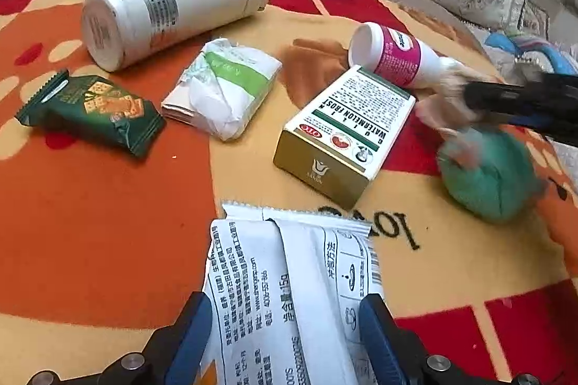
<question>Along the camera's axes, how far is it from the green snack packet at [93, 112] to the white printed wrapper at [290, 353] in each of left/right, up/down and forward/back?</question>
<answer>Right by 101 millimetres / down by 103 millimetres / back by 35 millimetres.</answer>
<question>Is the gold medicine box at [345, 133] less than 30 millimetres wide? Write 1 for yes and 0 for no.</question>
<answer>0</answer>
<question>In this photo, with respect to the gold medicine box at [345, 133], does the green snack packet appear left or right?</question>
<answer>Left.</answer>
<question>To be horizontally centred in the wrist-camera photo, does the white thermos need to move right or left?</question>
<answer>Right.</answer>
<question>Toward the gold medicine box at [345, 133]: does the white printed wrapper go closer to the camera or farther from the camera?</question>
<answer>Farther.</answer>
<question>Is the white-green tissue pack to the left or right of the green snack packet in the image?</question>
<answer>Right.</answer>
<question>Judging by depth from the camera, is the white printed wrapper farther or closer than the white-green tissue pack?</question>
<answer>Closer.</answer>
